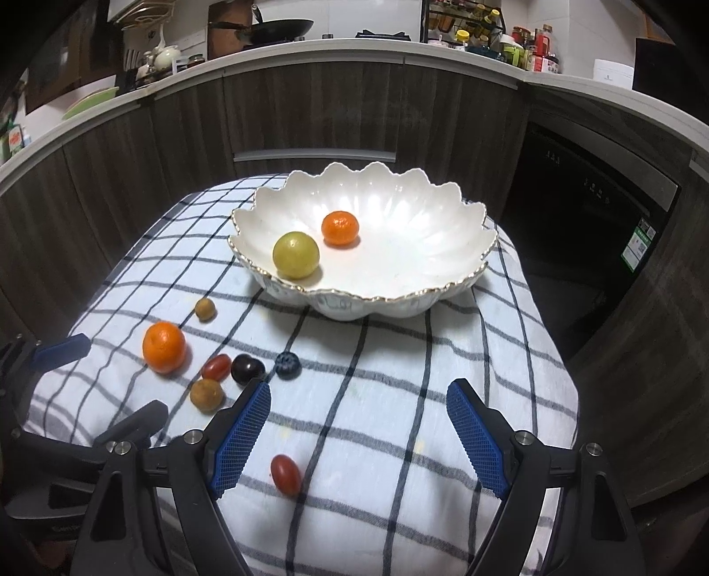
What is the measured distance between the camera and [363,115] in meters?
0.705

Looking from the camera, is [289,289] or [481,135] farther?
[481,135]

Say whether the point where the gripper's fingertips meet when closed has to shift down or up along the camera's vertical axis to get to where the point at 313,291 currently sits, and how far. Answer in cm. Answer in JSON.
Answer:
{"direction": "up", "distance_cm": 4.6}

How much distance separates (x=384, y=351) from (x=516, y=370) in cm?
12.2

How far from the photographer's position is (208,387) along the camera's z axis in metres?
0.179

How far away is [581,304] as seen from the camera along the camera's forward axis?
0.424 metres

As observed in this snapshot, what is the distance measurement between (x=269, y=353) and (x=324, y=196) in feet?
0.804

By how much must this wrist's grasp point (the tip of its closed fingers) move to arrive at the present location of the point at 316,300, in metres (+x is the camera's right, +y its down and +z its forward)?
(-0.031, -0.040, 0.066)

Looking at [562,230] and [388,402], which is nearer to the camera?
[388,402]

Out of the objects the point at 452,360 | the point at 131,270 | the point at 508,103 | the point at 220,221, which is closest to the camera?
the point at 452,360

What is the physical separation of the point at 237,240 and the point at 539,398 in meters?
0.313

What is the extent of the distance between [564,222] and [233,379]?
69.2 cm

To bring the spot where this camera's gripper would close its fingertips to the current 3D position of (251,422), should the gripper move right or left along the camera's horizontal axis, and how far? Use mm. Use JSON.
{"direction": "left", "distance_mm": 41}

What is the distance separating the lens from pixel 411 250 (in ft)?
1.058

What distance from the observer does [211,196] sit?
44.2 centimetres

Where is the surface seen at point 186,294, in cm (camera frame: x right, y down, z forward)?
(-20.0, -1.3, 27.3)

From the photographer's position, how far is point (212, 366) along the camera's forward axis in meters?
0.199

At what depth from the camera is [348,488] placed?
15.3 cm

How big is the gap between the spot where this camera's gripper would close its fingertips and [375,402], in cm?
8.0

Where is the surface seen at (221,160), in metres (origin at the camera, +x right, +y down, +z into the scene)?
(-0.518, -0.554, 0.838)

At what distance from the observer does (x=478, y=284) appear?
28.7 centimetres

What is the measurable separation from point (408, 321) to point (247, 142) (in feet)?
2.999

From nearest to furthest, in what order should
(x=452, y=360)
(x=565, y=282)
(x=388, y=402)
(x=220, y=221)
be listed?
(x=388, y=402)
(x=452, y=360)
(x=220, y=221)
(x=565, y=282)

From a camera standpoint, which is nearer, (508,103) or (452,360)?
(452,360)

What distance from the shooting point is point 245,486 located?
147 millimetres

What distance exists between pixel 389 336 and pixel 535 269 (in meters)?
0.611

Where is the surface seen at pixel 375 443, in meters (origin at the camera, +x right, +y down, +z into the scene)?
(0.013, 0.098, 0.177)
